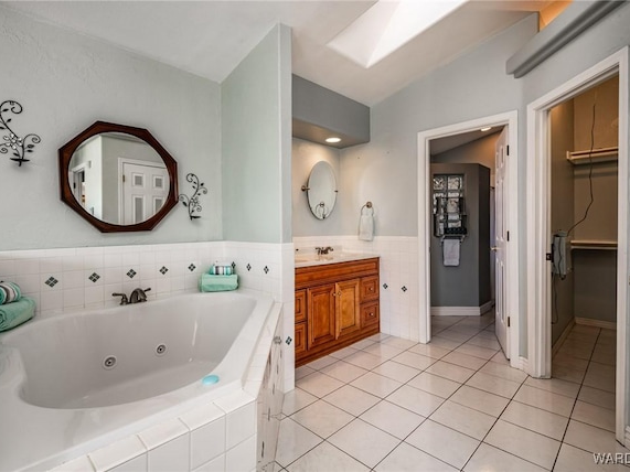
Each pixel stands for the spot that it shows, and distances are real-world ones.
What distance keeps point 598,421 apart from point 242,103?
3.04 m

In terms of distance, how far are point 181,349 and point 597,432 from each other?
2443 millimetres

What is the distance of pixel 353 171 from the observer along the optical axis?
139 inches

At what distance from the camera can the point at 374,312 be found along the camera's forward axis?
3218 millimetres

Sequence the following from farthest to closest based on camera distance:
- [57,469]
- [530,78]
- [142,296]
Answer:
[530,78] → [142,296] → [57,469]

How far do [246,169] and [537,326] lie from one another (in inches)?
97.2

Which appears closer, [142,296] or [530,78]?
[142,296]

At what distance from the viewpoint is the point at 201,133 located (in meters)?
2.41

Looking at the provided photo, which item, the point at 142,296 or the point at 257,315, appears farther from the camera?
the point at 142,296

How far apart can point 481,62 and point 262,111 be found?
6.48 ft

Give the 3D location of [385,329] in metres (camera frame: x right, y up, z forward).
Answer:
(0.75, -1.01, 3.27)

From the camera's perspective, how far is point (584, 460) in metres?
1.47

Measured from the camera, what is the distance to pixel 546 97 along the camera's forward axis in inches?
83.8

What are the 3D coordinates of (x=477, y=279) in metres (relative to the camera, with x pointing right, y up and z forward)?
(2.06, -0.56, 3.92)

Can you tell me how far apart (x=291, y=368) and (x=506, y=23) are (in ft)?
10.3

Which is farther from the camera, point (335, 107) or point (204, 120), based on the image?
point (335, 107)

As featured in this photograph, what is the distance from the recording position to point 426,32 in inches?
94.4

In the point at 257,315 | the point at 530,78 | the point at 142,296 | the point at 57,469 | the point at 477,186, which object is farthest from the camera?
the point at 477,186

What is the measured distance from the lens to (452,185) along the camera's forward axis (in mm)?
3956

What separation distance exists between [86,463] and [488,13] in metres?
3.29

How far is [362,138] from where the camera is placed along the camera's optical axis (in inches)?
129

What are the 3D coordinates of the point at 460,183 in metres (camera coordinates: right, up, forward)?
(1.86, 0.67, 3.94)

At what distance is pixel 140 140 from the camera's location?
208 centimetres
